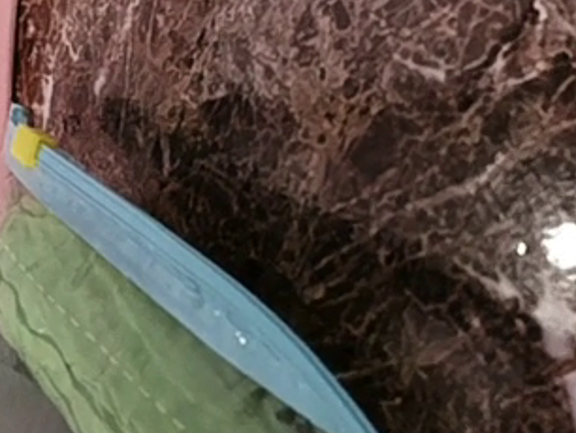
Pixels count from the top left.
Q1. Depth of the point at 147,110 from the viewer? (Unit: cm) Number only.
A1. 16.8

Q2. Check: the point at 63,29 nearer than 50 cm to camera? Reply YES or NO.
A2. YES.

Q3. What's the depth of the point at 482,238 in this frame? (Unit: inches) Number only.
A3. 4.0

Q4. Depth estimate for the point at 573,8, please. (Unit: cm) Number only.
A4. 8.5

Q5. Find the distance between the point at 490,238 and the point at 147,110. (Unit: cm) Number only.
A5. 10.2

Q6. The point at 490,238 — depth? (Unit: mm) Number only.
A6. 101

